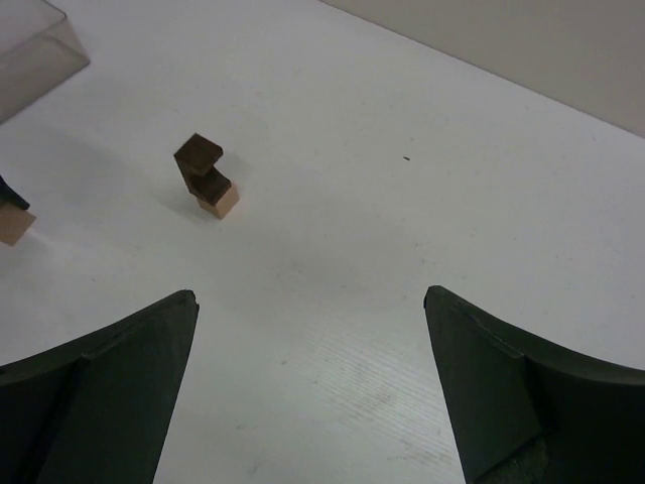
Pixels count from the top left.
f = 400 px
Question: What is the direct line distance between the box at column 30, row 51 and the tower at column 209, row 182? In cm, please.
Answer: 26.5 cm

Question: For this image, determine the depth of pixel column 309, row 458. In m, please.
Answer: 0.321 m

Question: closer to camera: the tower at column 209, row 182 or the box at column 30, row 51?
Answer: the tower

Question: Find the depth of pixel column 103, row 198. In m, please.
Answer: 0.409 m

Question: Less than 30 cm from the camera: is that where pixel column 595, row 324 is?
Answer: no

